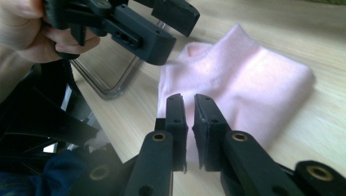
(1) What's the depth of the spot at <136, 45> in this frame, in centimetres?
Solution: 11.3 centimetres
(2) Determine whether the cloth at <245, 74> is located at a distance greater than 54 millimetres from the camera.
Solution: yes
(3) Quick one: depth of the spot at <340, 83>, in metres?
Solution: 0.103 metres
